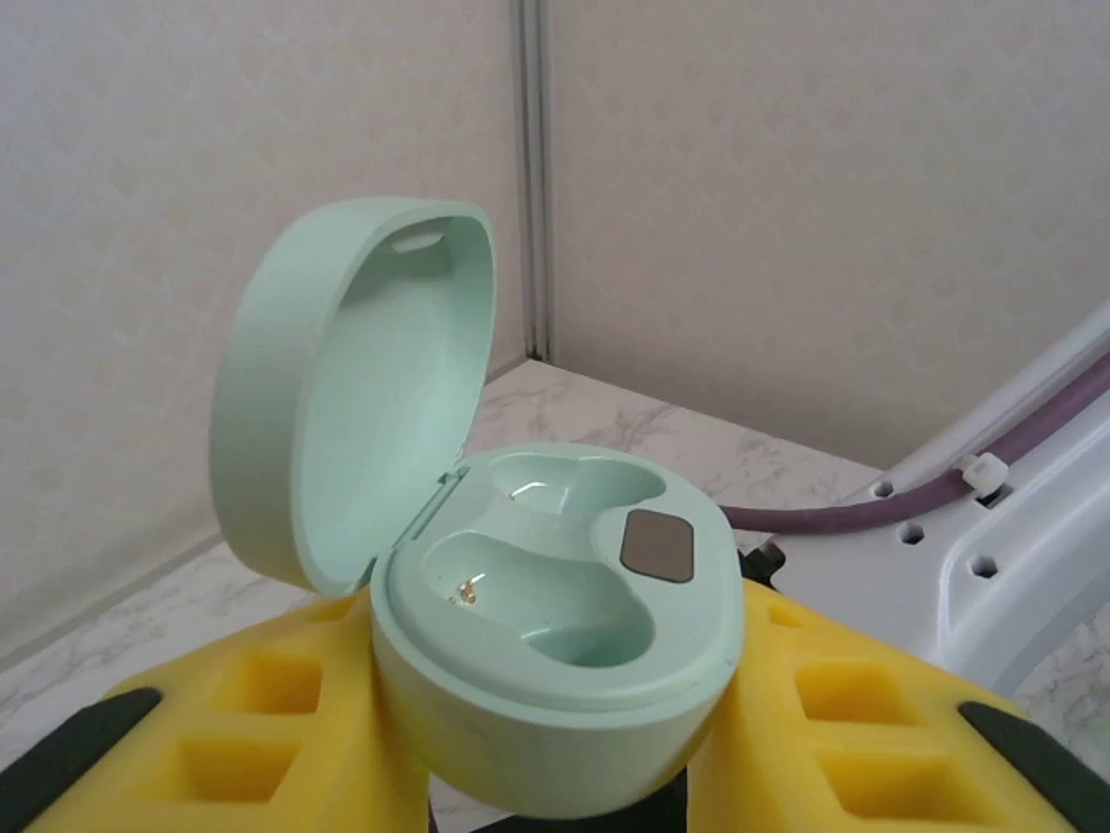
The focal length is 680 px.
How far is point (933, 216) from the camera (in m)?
0.673
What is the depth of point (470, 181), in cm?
83.7
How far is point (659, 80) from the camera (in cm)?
78.0
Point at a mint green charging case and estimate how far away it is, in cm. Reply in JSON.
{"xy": [557, 597], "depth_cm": 8.6}
